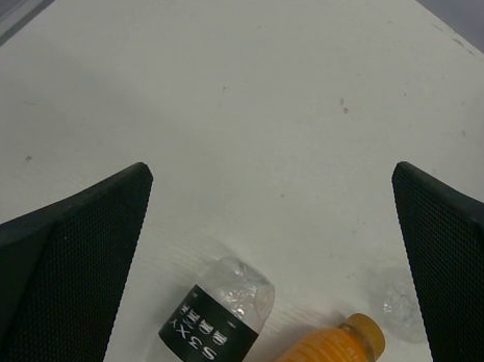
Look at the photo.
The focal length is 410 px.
If your gaze crosses the photo side to side and lands on the orange bottle seen at (329, 351) earlier than the black-labelled bottle seen at (214, 321), which edge is it heading toward, left or right?
left
If this photo were flipped top-to-bottom, would the orange bottle seen at (329, 351) appear to the left or right of the black-labelled bottle seen at (214, 321)?
right
